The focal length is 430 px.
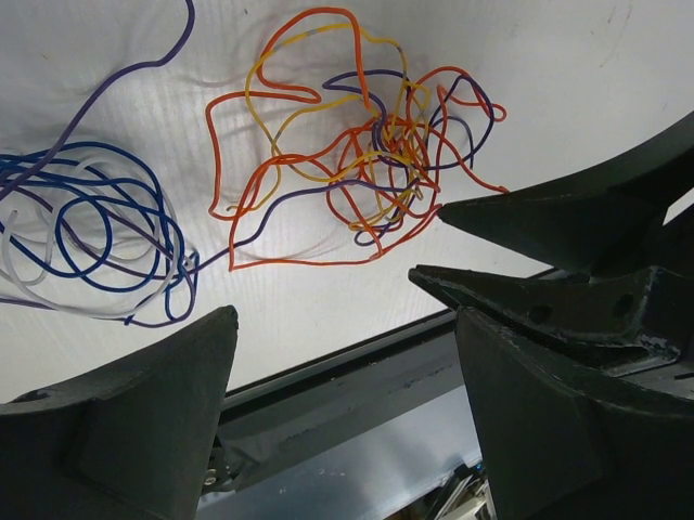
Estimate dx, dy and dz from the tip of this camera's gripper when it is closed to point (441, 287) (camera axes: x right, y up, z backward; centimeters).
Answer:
(4.3, 0.8, -4.2)

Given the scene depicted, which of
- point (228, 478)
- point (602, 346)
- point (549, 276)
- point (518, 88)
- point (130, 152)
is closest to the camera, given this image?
point (602, 346)

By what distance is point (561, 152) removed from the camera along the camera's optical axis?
1.011 feet

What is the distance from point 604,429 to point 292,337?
24.4 centimetres

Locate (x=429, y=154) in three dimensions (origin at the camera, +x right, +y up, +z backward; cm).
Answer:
(4.6, 6.4, -24.3)

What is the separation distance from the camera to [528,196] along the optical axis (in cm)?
18.0

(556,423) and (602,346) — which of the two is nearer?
(556,423)

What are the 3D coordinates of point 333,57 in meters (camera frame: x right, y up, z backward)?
(-0.007, 0.088, -0.179)

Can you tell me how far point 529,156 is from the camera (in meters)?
0.293

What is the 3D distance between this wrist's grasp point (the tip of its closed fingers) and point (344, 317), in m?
0.161

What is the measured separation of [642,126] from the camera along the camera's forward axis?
0.342 m

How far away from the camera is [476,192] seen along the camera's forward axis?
0.288 meters

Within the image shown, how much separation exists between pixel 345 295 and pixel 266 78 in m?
0.157

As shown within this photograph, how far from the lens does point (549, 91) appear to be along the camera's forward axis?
0.260 metres

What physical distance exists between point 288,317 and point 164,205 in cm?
11.8

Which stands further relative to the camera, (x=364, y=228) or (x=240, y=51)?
(x=364, y=228)

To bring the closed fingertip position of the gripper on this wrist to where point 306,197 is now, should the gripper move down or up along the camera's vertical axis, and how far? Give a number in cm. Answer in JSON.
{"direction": "up", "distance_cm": 5.3}

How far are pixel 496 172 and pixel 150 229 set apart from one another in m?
0.217

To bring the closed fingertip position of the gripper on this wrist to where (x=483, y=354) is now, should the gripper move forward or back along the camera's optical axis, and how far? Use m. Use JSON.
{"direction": "back", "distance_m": 0.029}

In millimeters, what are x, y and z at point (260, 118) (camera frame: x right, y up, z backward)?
(-38, 63, -181)

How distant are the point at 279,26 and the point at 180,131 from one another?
5.6 centimetres

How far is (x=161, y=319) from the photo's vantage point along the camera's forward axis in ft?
0.737

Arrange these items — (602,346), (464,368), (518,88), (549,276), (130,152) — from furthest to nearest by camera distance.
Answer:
(549,276) → (518,88) → (130,152) → (464,368) → (602,346)

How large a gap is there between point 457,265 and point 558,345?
201 mm

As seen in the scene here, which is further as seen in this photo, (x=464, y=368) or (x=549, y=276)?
(x=549, y=276)

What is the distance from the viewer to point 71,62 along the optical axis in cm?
13.6

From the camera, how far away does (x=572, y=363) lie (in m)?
0.094
